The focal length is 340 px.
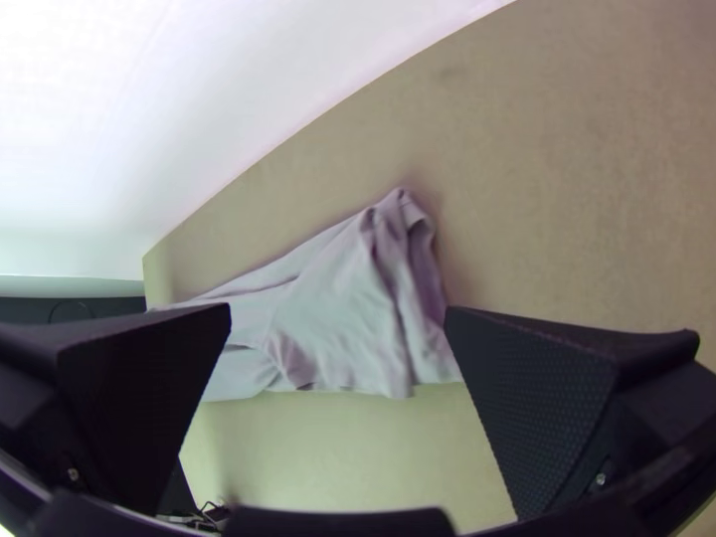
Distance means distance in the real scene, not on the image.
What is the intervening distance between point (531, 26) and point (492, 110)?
0.091 meters

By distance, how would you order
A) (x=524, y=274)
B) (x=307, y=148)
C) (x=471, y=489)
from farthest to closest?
(x=307, y=148) → (x=471, y=489) → (x=524, y=274)

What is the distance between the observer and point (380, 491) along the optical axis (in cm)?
33.5

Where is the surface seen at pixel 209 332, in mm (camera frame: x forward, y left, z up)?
(90, 42, -19)

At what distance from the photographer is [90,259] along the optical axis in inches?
30.38

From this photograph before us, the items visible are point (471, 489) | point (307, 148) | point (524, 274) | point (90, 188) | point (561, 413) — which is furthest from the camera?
point (90, 188)

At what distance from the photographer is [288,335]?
388 millimetres

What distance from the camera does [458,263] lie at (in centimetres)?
27.7

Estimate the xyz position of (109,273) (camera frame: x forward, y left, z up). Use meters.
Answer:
(0.943, 0.839, -0.045)

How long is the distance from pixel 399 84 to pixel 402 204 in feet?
0.405

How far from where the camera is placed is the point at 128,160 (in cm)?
38.9

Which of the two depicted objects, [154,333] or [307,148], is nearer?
[154,333]

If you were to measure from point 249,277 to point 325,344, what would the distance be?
161 millimetres

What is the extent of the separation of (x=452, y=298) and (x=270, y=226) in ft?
0.836

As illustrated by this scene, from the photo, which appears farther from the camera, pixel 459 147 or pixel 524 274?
pixel 459 147

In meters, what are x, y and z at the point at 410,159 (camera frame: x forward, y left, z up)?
(0.299, -0.049, 0.099)

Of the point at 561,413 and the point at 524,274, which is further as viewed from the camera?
the point at 524,274

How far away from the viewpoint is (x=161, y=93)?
0.288 meters

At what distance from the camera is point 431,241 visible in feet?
0.956

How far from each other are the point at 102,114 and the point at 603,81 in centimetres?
49.7

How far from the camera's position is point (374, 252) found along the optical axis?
29.8 centimetres

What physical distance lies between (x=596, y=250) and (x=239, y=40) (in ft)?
1.151

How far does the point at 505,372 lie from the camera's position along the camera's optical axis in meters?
0.075
